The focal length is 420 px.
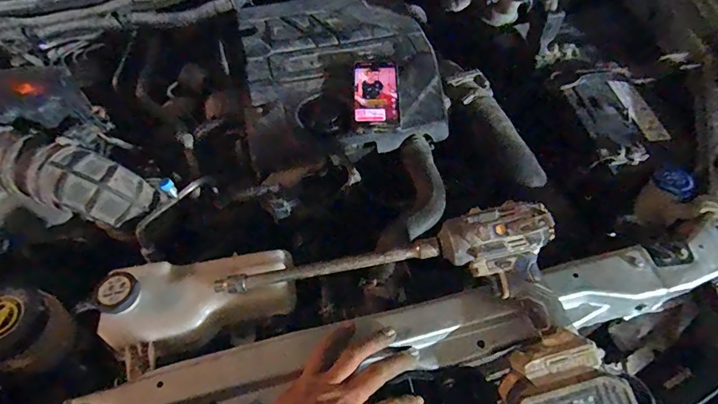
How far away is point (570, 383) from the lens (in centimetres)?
43.7

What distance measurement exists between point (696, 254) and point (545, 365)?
27.7 cm

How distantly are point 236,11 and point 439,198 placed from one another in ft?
1.833

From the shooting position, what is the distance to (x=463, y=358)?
48.7cm

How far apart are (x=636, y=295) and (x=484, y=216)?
0.221 metres

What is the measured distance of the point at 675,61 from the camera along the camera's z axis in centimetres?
74.7

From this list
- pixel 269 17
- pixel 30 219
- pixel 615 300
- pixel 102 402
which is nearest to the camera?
pixel 102 402

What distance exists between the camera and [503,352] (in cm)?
48.6

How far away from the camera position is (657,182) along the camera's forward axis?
625 millimetres

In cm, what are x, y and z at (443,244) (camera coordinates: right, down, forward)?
(9.7, 4.9, 48.7)

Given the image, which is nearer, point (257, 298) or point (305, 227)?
point (257, 298)

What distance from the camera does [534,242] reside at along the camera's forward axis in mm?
478

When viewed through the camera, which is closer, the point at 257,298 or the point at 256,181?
the point at 257,298

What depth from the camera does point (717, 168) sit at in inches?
24.15

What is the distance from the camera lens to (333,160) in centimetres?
66.8

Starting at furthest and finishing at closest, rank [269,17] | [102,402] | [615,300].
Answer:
[269,17] > [615,300] > [102,402]

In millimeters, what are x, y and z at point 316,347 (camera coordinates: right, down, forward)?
(-47, 160, 467)

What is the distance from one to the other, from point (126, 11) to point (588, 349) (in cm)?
94.7

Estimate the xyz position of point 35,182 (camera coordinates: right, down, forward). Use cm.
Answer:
(-43.5, -2.6, 57.1)

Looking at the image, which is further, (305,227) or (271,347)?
(305,227)

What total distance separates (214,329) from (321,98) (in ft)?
1.287

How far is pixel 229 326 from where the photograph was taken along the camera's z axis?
1.728 feet
